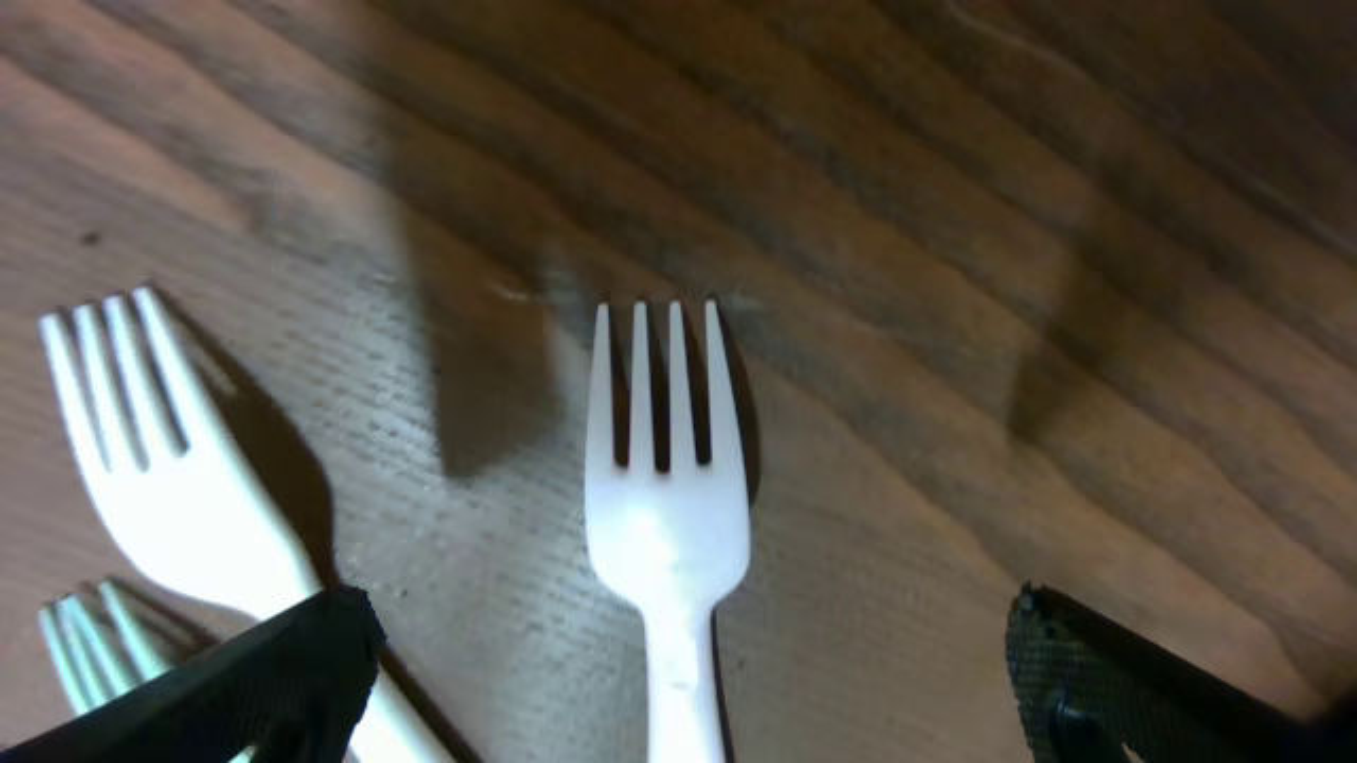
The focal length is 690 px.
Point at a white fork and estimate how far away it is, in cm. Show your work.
Pixel: (666, 518)
Edges: (586, 531), (749, 531)
Apparent size = 749 − 586 = 163 px
Actual size ≈ 2.7 cm
Depth = focal length × actual size / apparent size = 690 × 2.7 / 163 = 11.4 cm
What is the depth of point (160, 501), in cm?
10.5
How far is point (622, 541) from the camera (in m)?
0.114
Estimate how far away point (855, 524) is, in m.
0.118
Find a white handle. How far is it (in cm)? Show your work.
Pixel: (681, 664)
Edges: (649, 688), (715, 686)
Apparent size = √((715 − 649)² + (688 − 686)²) = 66 px
Actual size ≈ 1.3 cm
Depth = focal length × actual size / apparent size = 690 × 1.3 / 66 = 13.6 cm
